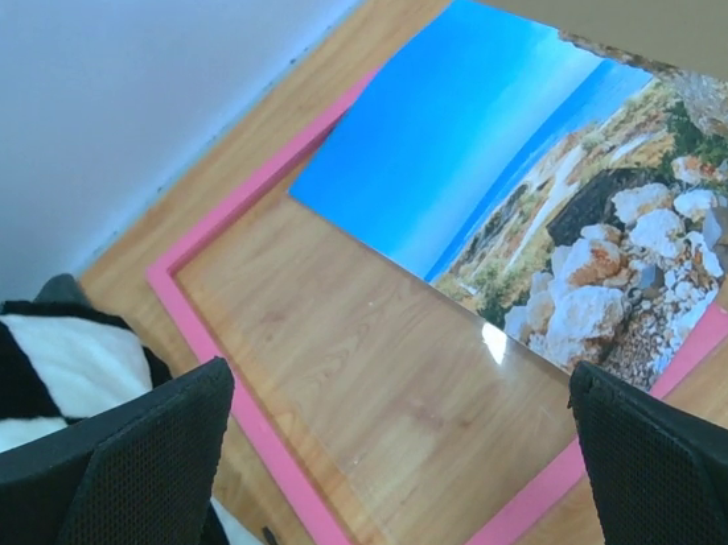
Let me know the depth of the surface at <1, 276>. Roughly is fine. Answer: 64 centimeters
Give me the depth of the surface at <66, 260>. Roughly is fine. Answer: 68 centimeters
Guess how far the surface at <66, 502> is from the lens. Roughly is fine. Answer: 8 centimeters
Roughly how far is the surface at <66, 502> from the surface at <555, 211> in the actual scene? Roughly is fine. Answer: 45 centimeters
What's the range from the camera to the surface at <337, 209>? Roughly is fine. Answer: 57 centimeters
